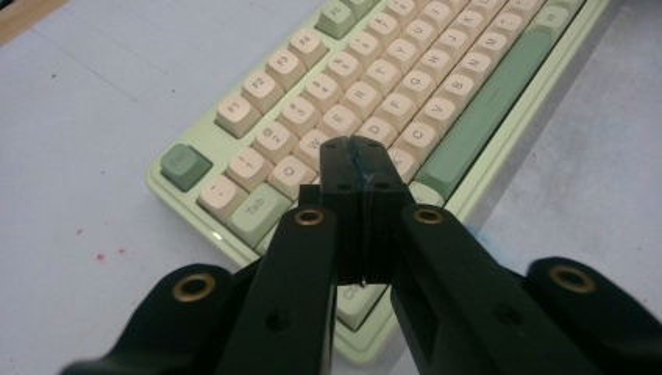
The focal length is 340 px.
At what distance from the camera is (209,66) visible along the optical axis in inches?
9.61

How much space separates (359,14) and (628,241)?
184 millimetres

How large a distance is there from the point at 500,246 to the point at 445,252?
11.6 centimetres

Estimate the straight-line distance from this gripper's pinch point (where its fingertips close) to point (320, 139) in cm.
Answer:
6.3

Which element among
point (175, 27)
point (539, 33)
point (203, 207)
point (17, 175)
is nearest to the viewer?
point (203, 207)

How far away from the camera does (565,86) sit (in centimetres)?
20.2

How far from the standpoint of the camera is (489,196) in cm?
17.7

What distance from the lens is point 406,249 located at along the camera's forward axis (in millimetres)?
76

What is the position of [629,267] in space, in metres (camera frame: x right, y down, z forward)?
(0.137, 0.037, 0.154)

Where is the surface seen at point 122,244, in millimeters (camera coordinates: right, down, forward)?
(-116, 31, 187)

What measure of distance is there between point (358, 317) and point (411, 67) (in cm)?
13.4

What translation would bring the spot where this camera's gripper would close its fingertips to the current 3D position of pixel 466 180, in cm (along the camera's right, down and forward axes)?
(5.8, 0.1, 5.1)

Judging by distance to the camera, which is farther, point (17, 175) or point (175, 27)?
point (175, 27)

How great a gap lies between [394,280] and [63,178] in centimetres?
22.5

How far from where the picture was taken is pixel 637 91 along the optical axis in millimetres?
196

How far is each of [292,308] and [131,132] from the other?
8.64 inches

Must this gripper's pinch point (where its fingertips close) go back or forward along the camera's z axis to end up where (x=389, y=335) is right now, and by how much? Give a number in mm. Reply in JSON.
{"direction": "forward", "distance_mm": 30}

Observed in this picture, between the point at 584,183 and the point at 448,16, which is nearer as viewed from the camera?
the point at 584,183

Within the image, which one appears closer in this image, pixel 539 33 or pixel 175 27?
pixel 539 33

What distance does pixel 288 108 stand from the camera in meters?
0.172

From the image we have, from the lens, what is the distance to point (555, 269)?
0.209 feet

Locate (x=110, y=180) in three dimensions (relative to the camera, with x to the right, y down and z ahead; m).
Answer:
(-0.137, -0.005, 0.208)

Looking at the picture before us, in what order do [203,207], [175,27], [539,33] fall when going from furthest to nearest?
[175,27] > [539,33] > [203,207]

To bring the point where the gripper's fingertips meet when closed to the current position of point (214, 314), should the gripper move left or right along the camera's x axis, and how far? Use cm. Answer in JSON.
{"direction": "left", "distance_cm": 2.4}

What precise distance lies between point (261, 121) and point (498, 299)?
149 mm

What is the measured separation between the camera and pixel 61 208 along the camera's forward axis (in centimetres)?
20.2

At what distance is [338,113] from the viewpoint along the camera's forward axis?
0.173 meters
